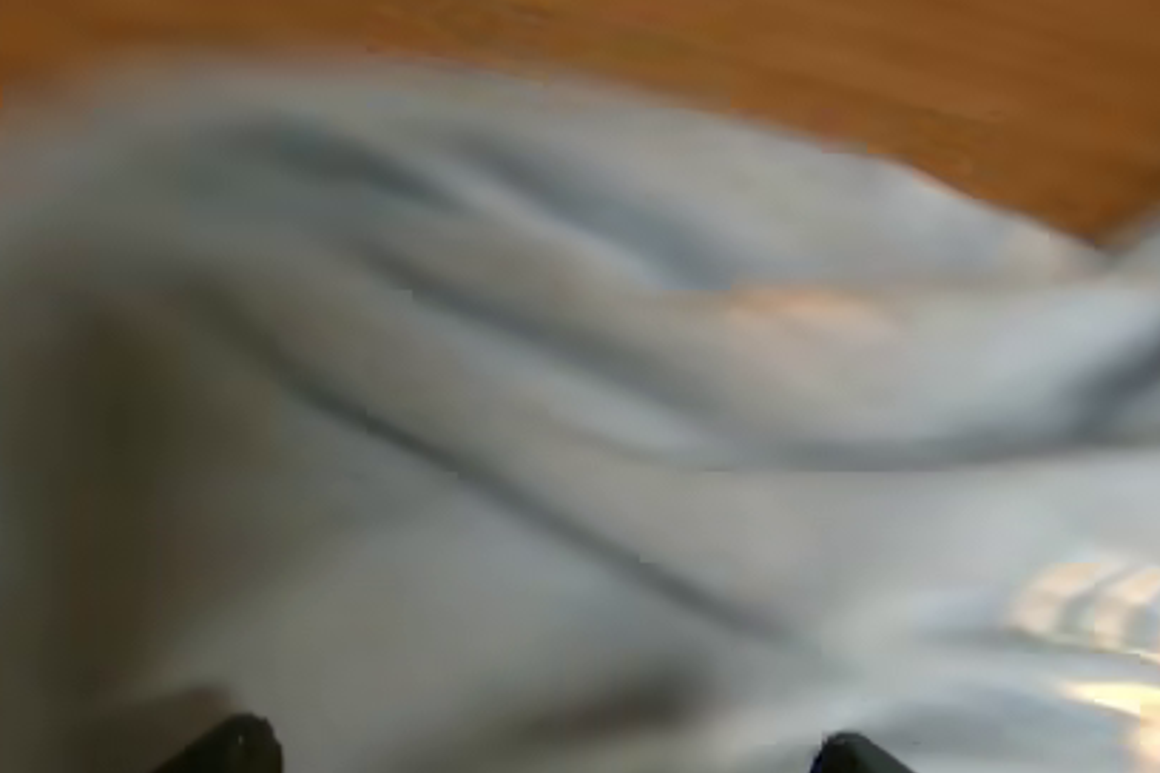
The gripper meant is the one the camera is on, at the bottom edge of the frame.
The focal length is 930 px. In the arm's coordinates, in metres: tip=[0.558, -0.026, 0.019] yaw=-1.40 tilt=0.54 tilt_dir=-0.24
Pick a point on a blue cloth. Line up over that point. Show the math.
Blue cloth: at (578, 495)
Going straight down, the gripper lands at: (499, 708)
Gap right in the picture ≈ 0.010 m
Gap up in the picture ≈ 0.028 m
Picture right, in the arm's axes = (cos(yaw), sin(yaw)) = (cos(-1.40), sin(-1.40)) = (0.170, -0.985)
Picture up, in the arm's axes = (-sin(yaw), cos(yaw)) = (0.985, 0.170)
Move = gap right * picture right + gap up * picture up = 0.010 * (0.170, -0.985) + 0.028 * (0.985, 0.170) = (0.029, -0.005) m
Target = tip + move = (0.558, -0.026) + (0.029, -0.005) = (0.587, -0.031) m
Distance to move = sqrt(0.029^2 + (-0.005)^2) = 0.029 m
Lined up before moving (within 0.02 m)? 0.029 >= 0.02, so no
